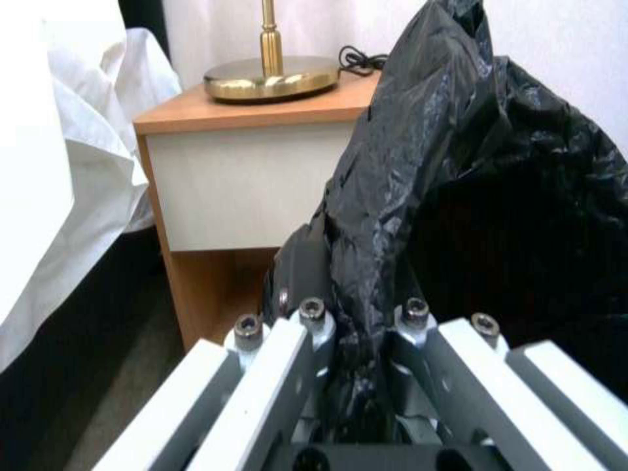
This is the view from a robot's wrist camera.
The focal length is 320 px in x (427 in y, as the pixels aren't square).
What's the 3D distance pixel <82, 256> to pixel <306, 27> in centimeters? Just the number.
59.9
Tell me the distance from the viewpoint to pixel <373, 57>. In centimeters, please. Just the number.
65.4
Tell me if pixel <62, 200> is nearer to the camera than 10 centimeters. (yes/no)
No.
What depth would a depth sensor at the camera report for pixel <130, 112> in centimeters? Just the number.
56.5
